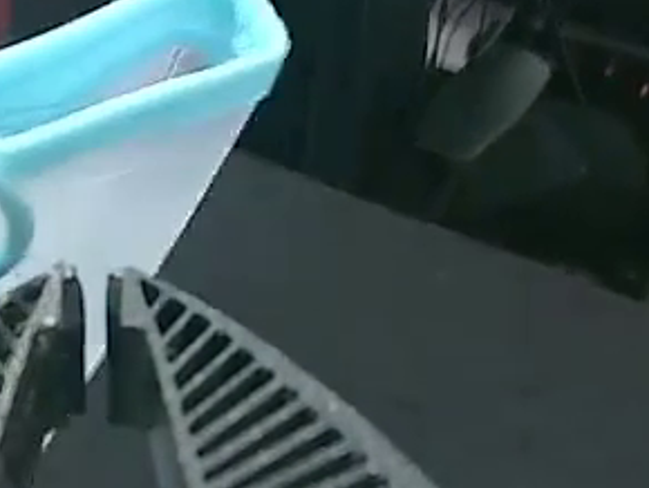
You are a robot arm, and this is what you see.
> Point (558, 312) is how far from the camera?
approx. 44.8 centimetres
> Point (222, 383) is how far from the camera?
approx. 11.2 centimetres
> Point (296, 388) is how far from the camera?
approx. 10.9 centimetres
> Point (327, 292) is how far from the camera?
approx. 42.9 centimetres
